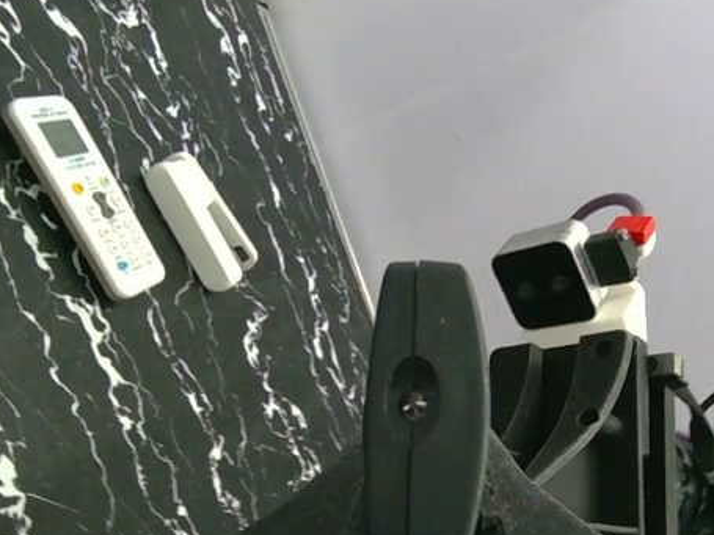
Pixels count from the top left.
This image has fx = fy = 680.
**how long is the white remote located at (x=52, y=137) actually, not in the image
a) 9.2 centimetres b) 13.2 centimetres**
b) 13.2 centimetres

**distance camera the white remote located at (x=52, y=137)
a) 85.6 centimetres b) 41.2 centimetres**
b) 41.2 centimetres

